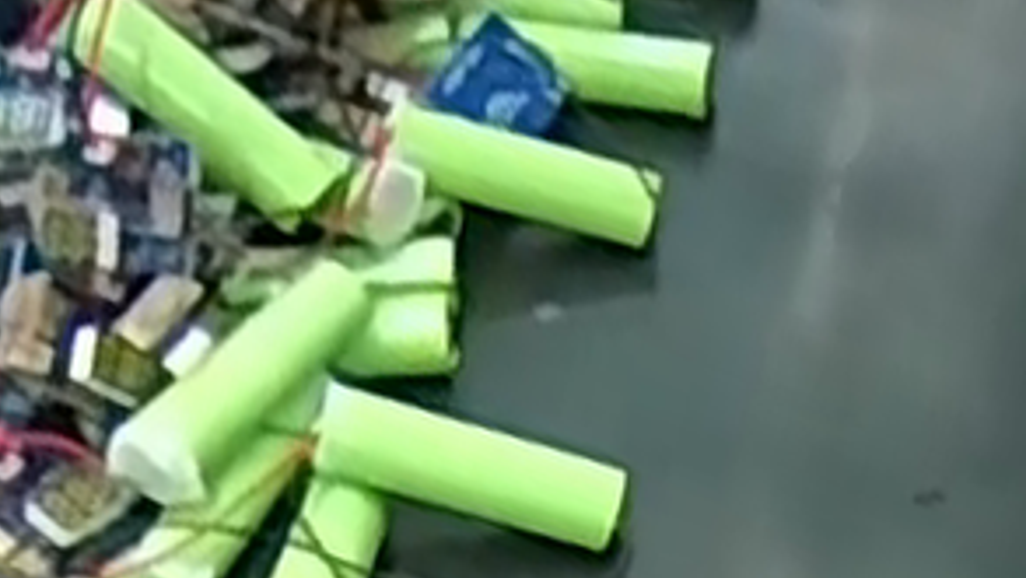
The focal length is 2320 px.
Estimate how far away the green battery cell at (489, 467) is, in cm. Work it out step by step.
Edge pixels: (311, 425), (622, 517)
Actual span ≈ 5.3 cm
Span in pixels = √((622 − 311)² + (517 − 425)²) = 324 px
Distance from the camera = focal length × actual span ÷ span in pixels = 2320 × 5.3 ÷ 324 = 38.0 cm
